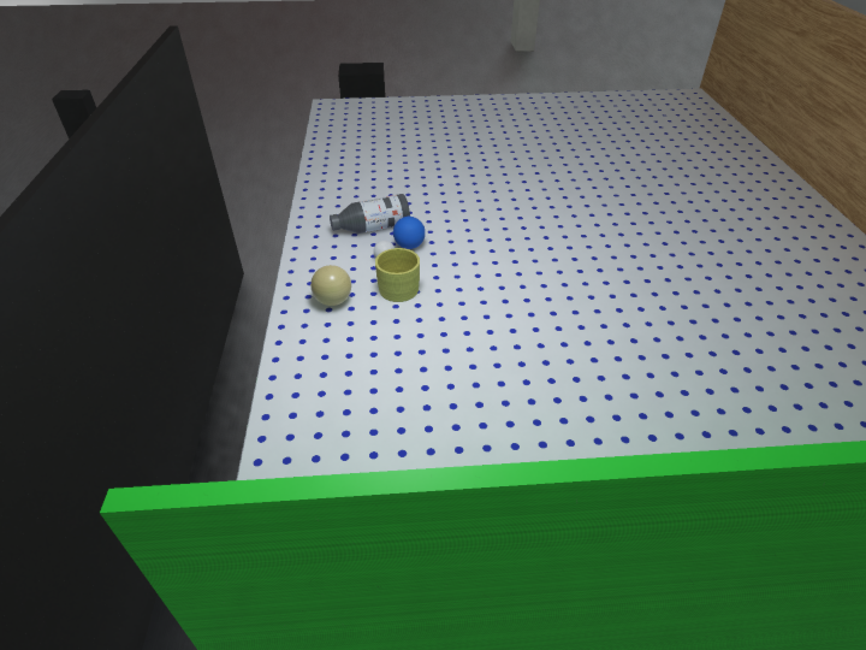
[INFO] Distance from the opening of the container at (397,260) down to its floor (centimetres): 5.7
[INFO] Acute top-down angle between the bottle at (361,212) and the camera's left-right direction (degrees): 21
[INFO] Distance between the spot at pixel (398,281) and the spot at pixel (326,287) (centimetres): 11.6
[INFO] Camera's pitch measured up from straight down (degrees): 48
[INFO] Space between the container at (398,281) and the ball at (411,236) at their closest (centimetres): 6.6
